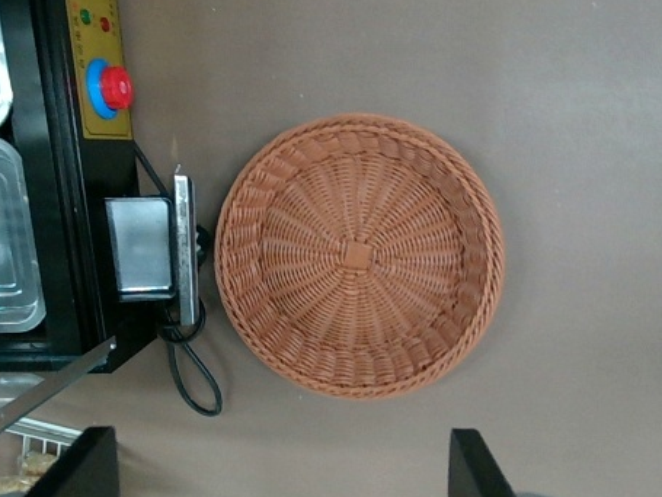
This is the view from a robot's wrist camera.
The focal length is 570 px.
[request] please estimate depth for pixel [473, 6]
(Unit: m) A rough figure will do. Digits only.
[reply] 0.56
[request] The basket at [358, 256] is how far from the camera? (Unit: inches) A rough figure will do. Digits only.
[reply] 24
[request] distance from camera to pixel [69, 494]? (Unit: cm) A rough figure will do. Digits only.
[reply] 12
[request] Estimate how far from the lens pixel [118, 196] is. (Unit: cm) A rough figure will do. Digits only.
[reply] 59
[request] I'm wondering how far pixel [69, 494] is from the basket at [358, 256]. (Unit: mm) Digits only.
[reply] 492
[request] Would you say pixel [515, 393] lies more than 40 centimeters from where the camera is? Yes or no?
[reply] Yes.
